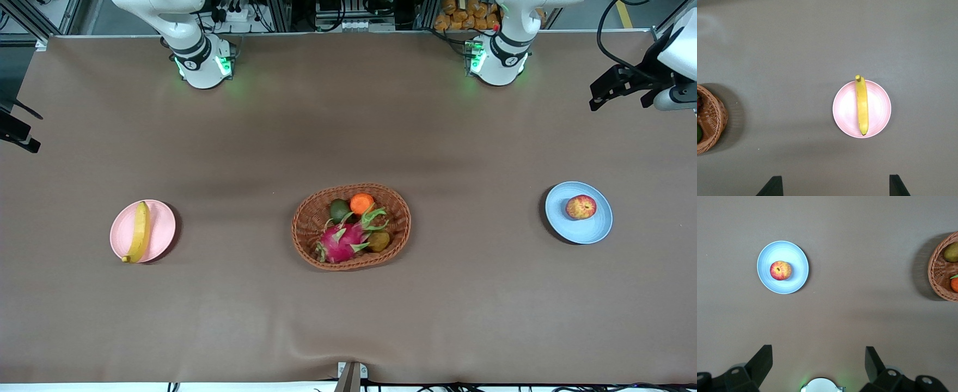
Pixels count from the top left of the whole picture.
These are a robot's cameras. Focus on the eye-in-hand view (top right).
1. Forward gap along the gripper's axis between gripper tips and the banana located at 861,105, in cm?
42.0cm
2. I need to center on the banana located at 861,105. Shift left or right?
Right
